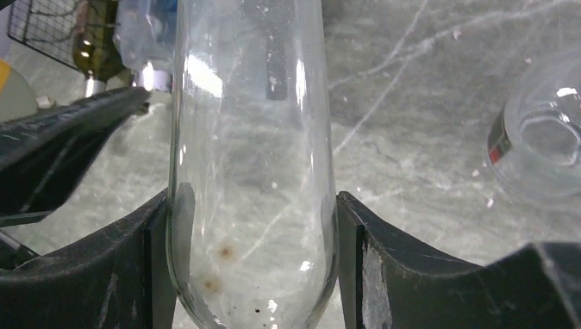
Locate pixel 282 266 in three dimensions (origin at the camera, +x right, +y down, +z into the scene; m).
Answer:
(-0.003, 0.030, 0.113)

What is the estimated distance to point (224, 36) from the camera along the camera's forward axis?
0.13m

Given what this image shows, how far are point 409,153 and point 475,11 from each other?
17.7cm

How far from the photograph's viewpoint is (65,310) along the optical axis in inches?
2.28

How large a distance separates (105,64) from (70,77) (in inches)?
5.68

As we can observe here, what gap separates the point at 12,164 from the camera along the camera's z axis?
15.2 cm

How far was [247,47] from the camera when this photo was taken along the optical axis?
4.99 inches

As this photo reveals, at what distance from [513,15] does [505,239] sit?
0.783 ft

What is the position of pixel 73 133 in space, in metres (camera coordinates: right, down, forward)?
(-0.098, -0.014, 0.165)

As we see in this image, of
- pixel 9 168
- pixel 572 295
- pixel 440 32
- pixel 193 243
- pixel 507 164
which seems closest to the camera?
pixel 572 295

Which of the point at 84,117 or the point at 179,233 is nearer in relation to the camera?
the point at 179,233

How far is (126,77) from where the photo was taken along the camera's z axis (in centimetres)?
55.8

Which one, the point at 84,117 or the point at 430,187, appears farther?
the point at 430,187

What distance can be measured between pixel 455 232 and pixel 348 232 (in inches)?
12.42

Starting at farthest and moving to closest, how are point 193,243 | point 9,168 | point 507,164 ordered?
point 507,164, point 9,168, point 193,243

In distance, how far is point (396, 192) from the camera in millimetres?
406

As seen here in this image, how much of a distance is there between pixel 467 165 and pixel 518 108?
0.13 m

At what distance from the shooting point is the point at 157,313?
0.10 metres

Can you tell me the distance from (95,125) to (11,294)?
0.14m

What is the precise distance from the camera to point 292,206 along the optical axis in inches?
4.60

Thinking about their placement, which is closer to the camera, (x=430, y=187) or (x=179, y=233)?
(x=179, y=233)

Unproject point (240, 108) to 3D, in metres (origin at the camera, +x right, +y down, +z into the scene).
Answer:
(-0.016, -0.018, 0.121)

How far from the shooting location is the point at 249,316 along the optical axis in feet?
0.36
